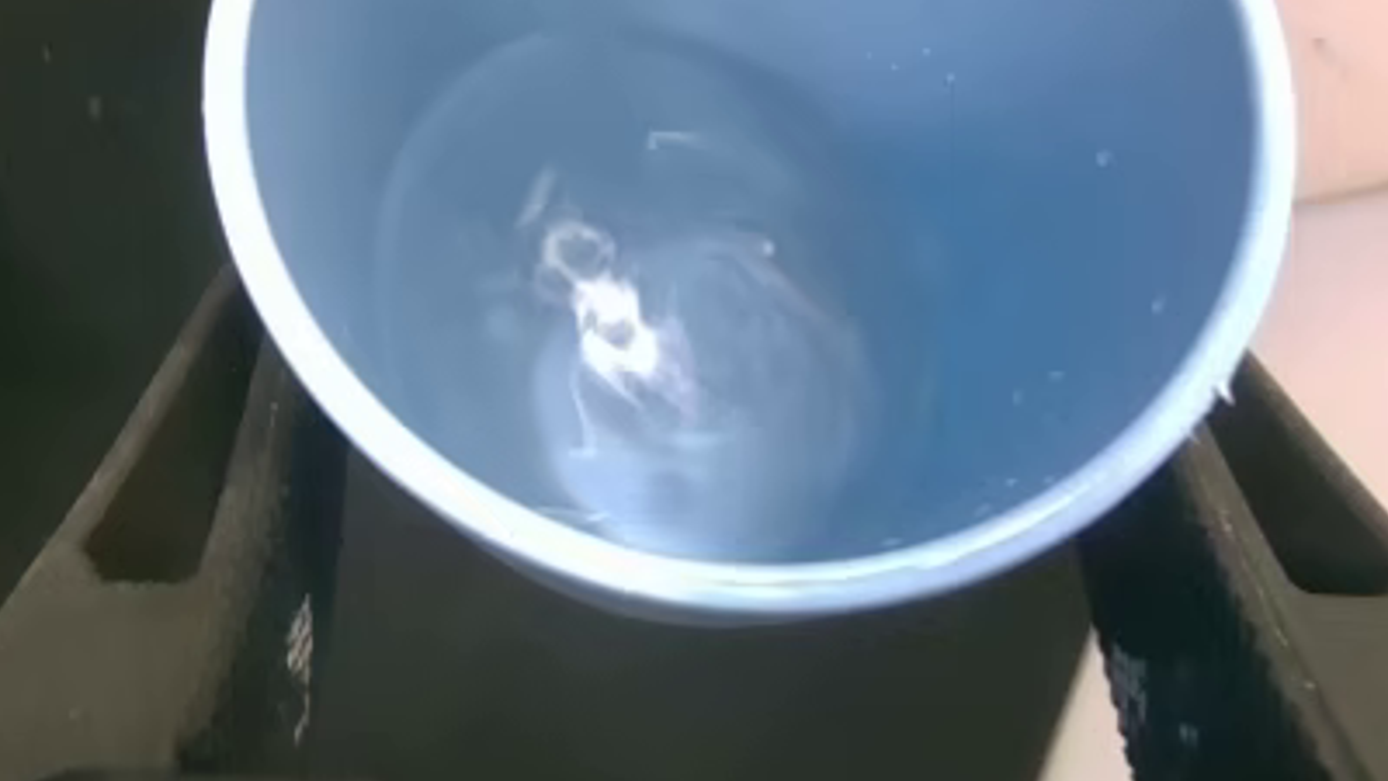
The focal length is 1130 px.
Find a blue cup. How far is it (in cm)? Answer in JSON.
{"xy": [751, 112], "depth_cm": 13.2}
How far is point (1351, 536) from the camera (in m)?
0.080
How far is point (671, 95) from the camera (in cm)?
13.2
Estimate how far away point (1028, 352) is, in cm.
10.9
